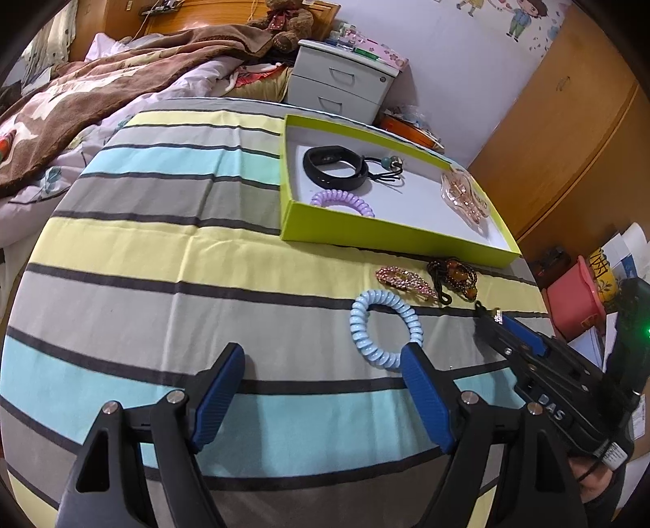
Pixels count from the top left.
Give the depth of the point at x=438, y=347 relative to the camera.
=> About 16.3 centimetres.
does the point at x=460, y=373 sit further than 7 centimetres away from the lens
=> Yep.
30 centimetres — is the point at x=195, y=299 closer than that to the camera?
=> Yep.
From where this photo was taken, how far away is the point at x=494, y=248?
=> About 20.5 centimetres.
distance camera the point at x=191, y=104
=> About 25.0 centimetres.
